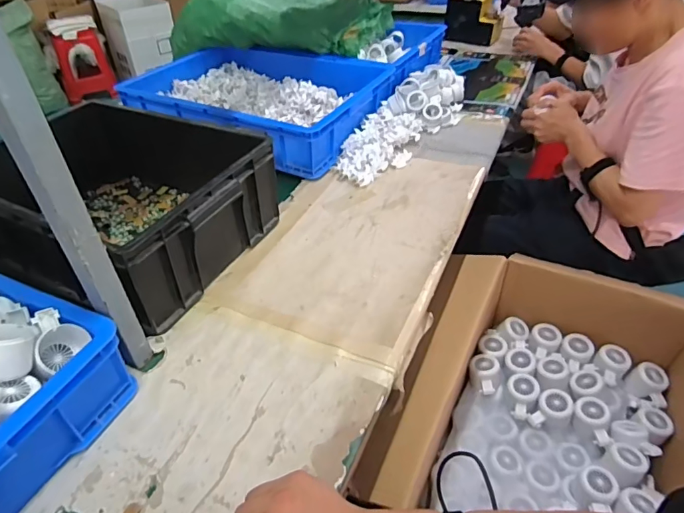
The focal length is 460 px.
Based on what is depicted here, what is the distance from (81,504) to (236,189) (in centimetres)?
45.2

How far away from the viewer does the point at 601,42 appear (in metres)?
0.929

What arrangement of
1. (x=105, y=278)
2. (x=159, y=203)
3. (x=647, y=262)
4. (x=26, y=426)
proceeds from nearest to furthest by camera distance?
(x=26, y=426), (x=105, y=278), (x=159, y=203), (x=647, y=262)

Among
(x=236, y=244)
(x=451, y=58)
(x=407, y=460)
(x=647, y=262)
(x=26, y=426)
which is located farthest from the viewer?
(x=451, y=58)

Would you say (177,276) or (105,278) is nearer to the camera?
(105,278)

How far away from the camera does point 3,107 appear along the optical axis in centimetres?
37.4

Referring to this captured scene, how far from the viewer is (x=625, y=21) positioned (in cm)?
88.6

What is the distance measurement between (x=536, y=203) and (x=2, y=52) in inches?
44.83

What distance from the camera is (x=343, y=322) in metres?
0.683

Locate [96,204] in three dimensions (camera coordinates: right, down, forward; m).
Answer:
(-0.501, -0.106, 0.922)

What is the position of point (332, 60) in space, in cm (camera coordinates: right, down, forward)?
(-2.8, -53.4, 126.1)

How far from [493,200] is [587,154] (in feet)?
1.322

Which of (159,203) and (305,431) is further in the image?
(159,203)

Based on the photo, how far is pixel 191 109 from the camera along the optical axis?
1058mm

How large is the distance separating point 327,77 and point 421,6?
3.619 feet

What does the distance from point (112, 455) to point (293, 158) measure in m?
0.668

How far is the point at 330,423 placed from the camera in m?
0.558

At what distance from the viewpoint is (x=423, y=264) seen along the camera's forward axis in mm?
784

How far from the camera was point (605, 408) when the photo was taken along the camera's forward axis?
844 mm

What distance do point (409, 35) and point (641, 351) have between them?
115.1 centimetres

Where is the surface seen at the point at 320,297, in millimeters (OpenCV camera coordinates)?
(-34, 64, 727)

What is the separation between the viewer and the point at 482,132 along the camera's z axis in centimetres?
116.8

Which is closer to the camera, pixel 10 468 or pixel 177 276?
pixel 10 468
